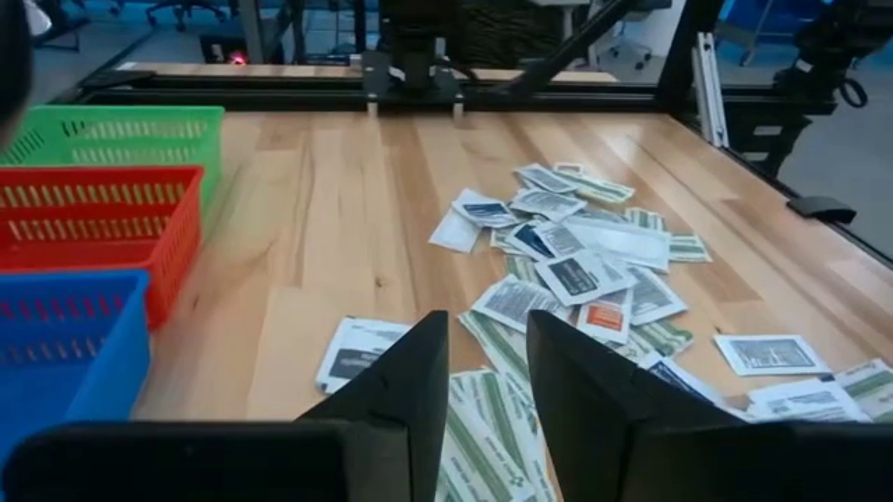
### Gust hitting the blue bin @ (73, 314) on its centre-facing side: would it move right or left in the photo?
Left.

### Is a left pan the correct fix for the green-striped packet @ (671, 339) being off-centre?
No.

